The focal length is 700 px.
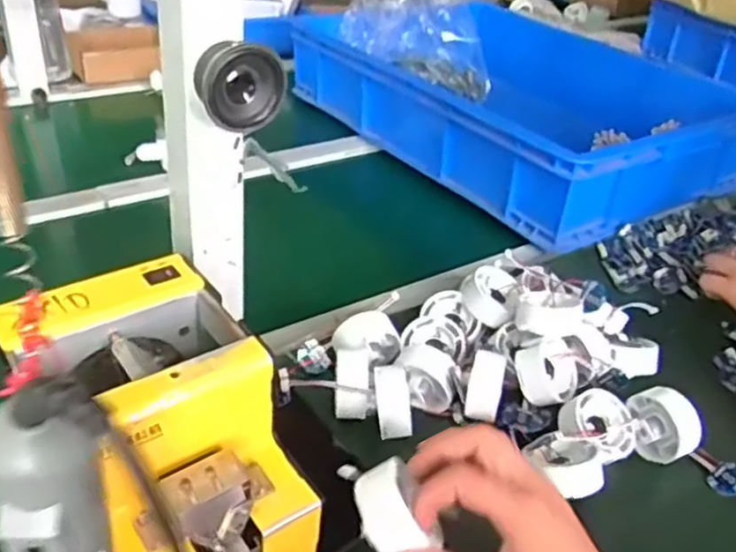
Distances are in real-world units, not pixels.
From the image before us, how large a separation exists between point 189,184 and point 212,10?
4.60 inches

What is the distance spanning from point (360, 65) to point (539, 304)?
502 millimetres

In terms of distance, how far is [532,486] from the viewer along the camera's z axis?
0.377 meters

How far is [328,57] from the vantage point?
1.031 metres

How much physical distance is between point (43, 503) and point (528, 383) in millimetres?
420

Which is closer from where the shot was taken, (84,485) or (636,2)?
(84,485)

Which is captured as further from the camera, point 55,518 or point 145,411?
point 145,411

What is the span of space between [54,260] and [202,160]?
0.784m

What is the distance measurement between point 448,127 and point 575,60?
373 mm

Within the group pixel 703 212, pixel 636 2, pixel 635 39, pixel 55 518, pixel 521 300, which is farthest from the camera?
pixel 636 2

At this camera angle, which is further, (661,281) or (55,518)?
(661,281)

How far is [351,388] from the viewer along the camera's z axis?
53.1 centimetres

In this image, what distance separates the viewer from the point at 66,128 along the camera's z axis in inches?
46.78

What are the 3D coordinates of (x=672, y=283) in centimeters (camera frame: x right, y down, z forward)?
(32.6, 0.8, 75.7)

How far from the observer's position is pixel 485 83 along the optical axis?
111.5 centimetres

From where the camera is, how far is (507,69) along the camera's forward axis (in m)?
1.192

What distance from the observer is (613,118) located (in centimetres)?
108.1

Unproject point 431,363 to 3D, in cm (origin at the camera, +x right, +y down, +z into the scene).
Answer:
(5.0, 6.9, 55.3)

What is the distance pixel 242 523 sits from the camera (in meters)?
0.383

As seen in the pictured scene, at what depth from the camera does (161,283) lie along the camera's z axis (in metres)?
0.444

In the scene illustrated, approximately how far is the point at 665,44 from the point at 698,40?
3.26 inches

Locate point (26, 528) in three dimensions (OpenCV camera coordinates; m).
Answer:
(-0.098, 0.073, 0.204)

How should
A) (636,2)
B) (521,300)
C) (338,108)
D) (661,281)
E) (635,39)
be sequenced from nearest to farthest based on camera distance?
(521,300) → (661,281) → (338,108) → (635,39) → (636,2)
